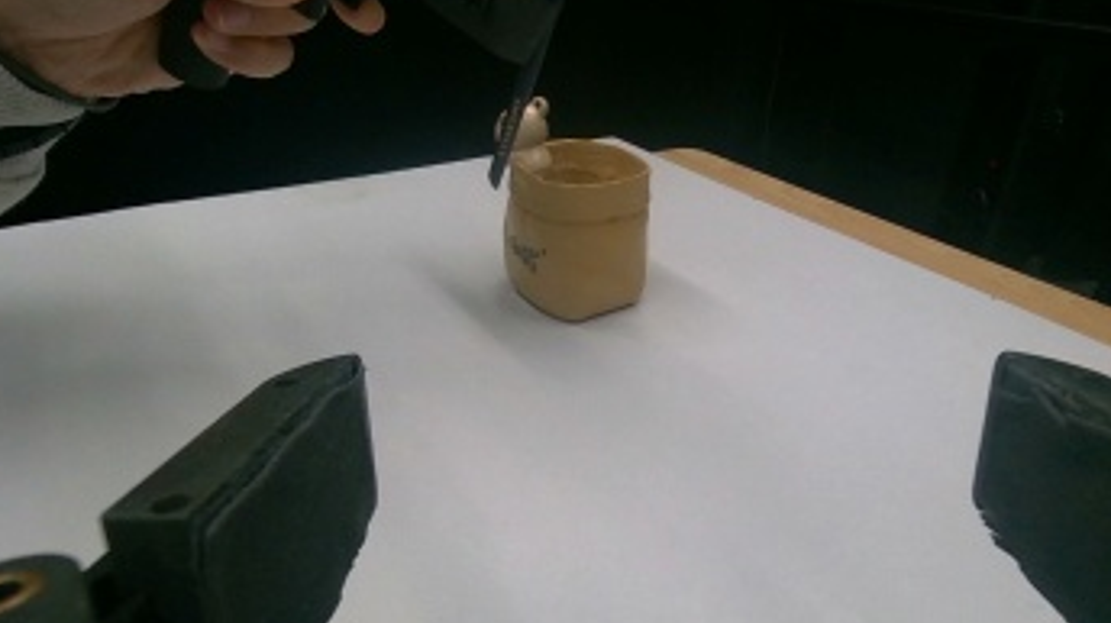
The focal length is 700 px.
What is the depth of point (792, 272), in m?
0.44
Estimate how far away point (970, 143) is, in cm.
150.1
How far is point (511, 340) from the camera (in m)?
0.36
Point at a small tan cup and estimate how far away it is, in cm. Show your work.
Location: (576, 230)
Edges: (505, 218), (646, 231)
Size in pixels = √((646 − 505)² + (231 − 218)²) = 142 px
True size ≈ 7.5 cm
Depth = focal length × true size ÷ size in pixels = 700 × 7.5 ÷ 142 = 37.0 cm
